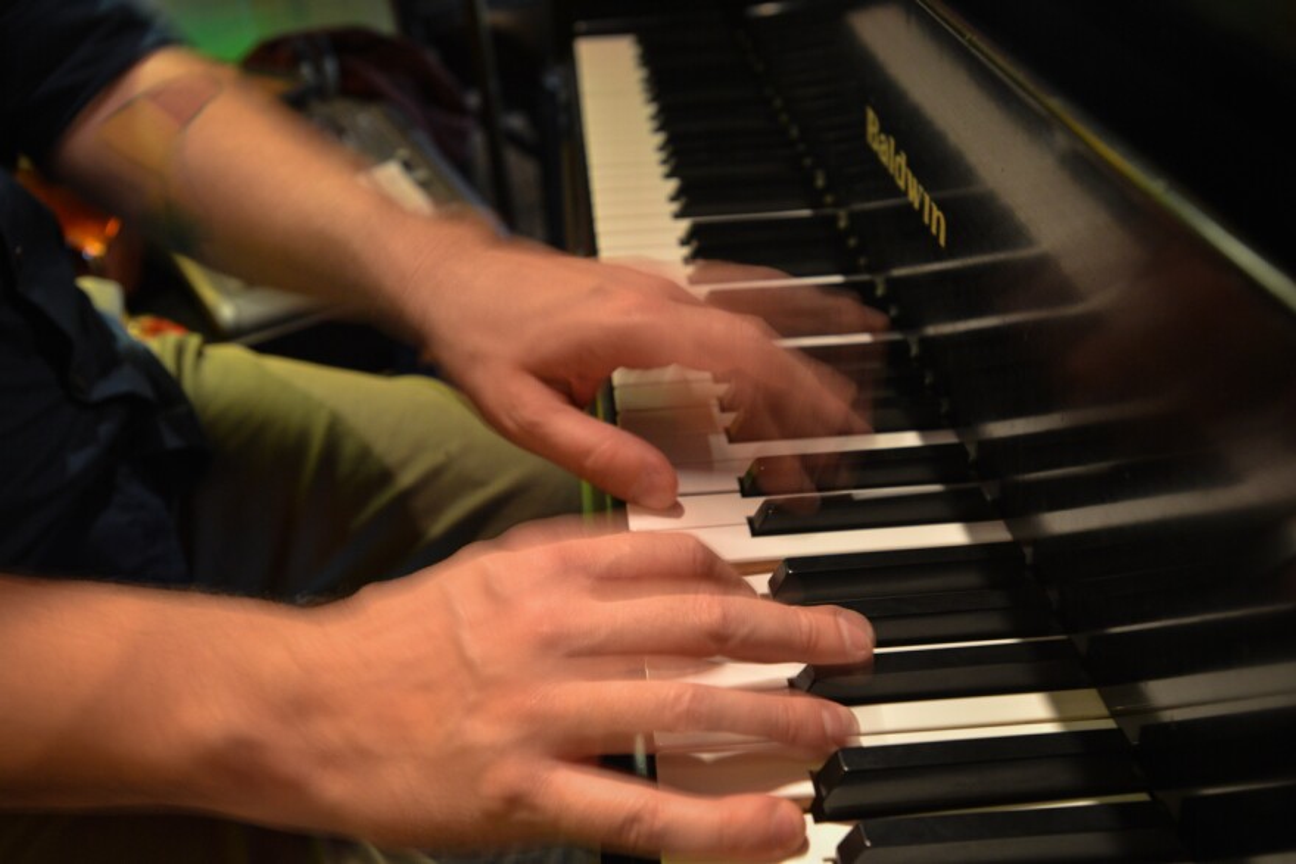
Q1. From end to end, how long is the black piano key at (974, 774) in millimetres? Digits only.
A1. 95

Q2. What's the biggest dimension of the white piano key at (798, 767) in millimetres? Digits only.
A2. 137

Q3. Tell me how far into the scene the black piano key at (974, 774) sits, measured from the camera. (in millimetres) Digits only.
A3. 506

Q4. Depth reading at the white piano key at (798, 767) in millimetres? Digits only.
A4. 514

